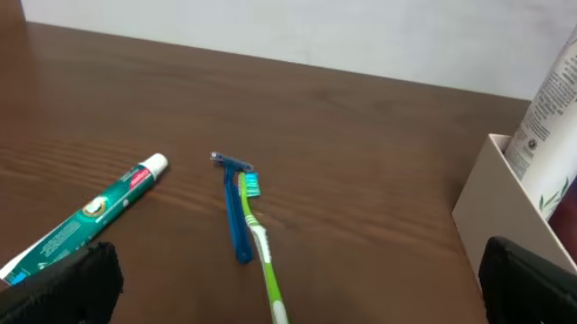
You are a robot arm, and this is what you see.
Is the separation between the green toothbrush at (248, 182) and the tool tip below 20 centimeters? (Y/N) N
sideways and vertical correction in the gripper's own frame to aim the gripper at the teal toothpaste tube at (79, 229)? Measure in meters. Left by 0.158 meters, down by 0.123 meters
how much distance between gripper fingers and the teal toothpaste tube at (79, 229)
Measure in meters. 0.249 meters
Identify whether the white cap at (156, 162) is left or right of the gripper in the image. Left
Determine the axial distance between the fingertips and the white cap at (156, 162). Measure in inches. 8.8 inches
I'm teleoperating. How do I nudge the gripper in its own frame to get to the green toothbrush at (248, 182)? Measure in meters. Left by 0.040 meters, down by 0.132 meters, forward by 0.222 meters
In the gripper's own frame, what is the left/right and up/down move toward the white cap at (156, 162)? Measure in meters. Left by 0.122 meters, down by 0.112 meters
